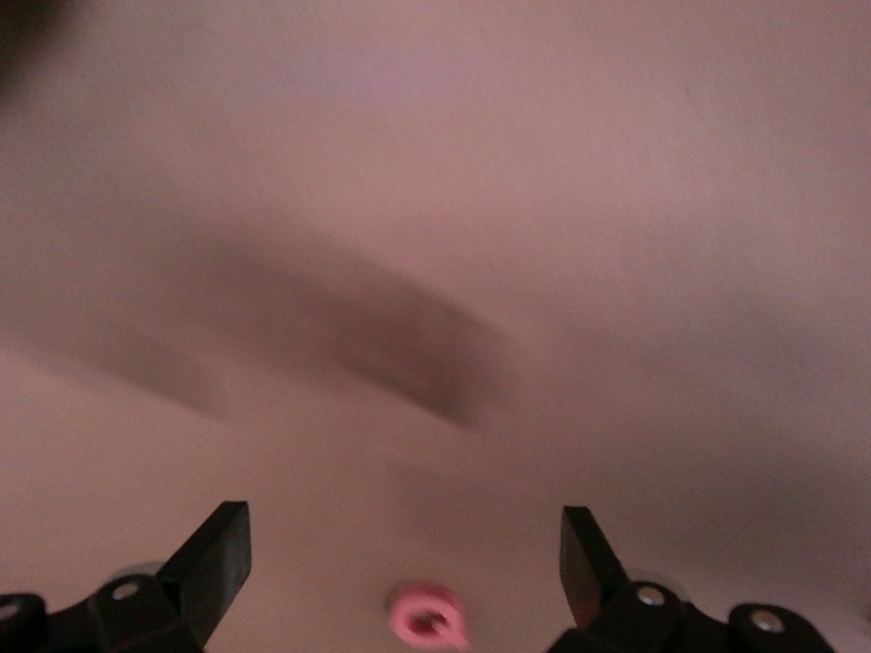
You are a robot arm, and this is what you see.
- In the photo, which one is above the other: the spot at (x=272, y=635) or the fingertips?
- In the photo, the fingertips are above the spot at (x=272, y=635).
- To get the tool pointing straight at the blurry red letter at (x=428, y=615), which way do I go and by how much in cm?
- Just 0.5 cm right and 7.8 cm down.
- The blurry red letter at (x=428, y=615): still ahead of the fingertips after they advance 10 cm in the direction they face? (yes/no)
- no
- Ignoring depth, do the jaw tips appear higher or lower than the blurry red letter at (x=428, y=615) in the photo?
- In the photo, the jaw tips appear higher than the blurry red letter at (x=428, y=615).
